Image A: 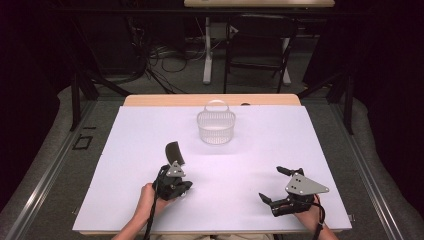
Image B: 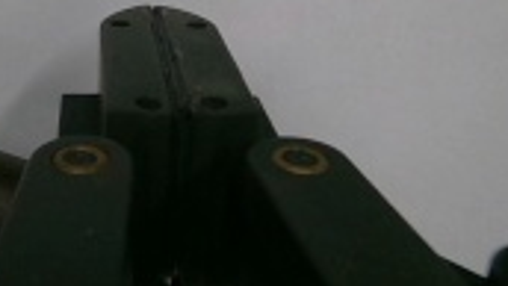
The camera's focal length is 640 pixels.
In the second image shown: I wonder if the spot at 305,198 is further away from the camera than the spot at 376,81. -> nope
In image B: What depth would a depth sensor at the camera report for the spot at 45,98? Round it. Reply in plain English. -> Maybe 11 cm.
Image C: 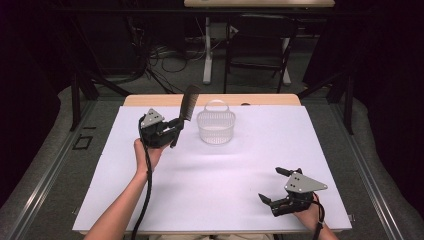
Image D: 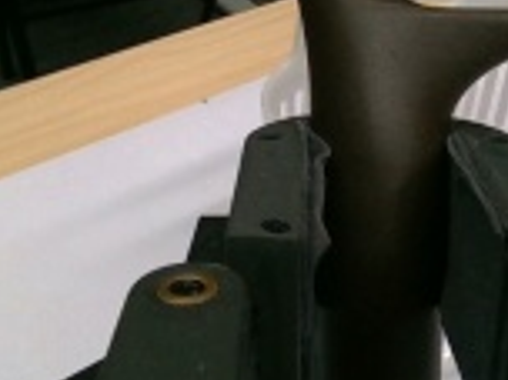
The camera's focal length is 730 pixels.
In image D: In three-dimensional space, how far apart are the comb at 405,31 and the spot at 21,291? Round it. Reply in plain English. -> Estimated: 23 cm.
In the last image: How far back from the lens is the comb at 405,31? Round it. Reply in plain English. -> Around 9 cm.
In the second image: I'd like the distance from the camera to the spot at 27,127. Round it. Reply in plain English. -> Estimated at 11 cm.
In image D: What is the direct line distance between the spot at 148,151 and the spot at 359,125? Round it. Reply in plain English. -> I'd say 26 cm.
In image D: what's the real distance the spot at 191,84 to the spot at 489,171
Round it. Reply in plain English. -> I'd say 35 cm.
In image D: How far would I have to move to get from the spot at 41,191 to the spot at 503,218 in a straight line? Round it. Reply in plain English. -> My estimate is 28 cm.
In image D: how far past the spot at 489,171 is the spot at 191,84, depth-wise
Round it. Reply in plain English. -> by 34 cm
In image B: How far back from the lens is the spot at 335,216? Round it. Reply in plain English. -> Roughly 7 cm from the viewpoint.
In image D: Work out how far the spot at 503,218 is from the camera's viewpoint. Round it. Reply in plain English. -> Depth: 8 cm.
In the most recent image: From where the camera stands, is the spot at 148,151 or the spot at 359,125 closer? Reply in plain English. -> Going with the spot at 359,125.
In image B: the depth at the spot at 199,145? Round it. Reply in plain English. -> That's 8 cm.
